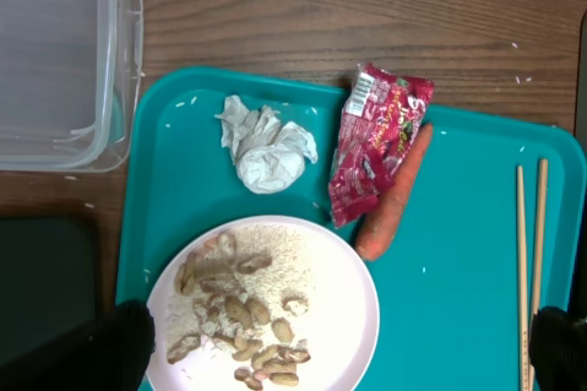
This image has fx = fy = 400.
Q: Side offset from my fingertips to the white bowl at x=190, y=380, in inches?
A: 4.8 inches to the left or so.
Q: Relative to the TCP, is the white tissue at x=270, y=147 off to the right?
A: no
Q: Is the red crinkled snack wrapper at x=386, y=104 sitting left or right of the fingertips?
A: Right, judging by the image.
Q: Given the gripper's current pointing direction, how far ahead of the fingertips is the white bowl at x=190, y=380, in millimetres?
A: About 143 millimetres.
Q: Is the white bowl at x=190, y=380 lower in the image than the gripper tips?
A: Yes.
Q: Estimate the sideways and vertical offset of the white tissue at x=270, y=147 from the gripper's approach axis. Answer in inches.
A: Move 2.1 inches to the left and 1.4 inches down.
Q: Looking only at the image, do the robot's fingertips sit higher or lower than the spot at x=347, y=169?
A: In the image, the robot's fingertips appear lower than the spot at x=347, y=169.
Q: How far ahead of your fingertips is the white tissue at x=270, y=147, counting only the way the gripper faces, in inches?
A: 8.2 inches from the fingertips.
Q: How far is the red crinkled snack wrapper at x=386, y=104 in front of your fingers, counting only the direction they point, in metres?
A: 0.241 metres more.
